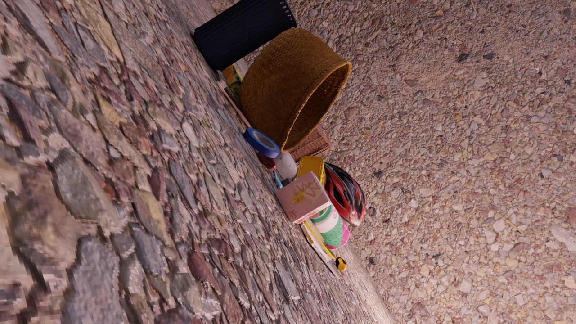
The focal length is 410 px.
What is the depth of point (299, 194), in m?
0.875
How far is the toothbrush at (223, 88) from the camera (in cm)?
105.8
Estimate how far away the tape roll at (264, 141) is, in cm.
95.0
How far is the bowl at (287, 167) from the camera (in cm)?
122.8
